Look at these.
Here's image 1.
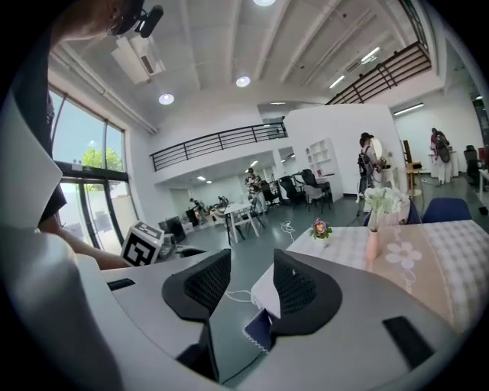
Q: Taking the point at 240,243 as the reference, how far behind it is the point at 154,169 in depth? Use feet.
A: Roughly 5.6 feet.
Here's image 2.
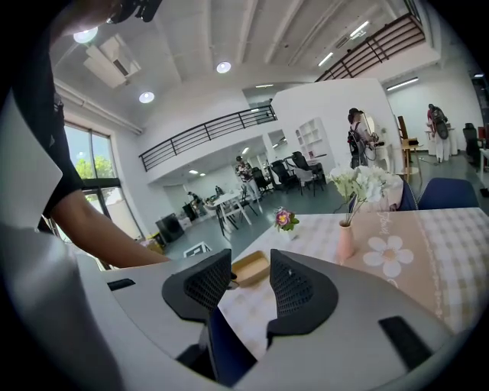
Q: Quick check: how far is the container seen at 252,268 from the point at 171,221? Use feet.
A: Straight line: 13.6 feet.
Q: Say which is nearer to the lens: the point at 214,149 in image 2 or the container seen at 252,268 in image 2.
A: Looks like the container seen at 252,268 in image 2.
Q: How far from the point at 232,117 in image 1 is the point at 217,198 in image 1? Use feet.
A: 16.2 feet or so.
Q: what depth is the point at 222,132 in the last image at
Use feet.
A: Depth: 14.3 feet.
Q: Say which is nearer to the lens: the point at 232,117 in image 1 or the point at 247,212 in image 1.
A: The closer one is the point at 247,212 in image 1.
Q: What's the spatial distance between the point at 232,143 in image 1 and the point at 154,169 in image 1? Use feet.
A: Best guess: 11.8 feet.
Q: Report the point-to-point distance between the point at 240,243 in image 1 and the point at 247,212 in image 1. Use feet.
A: roughly 2.3 feet
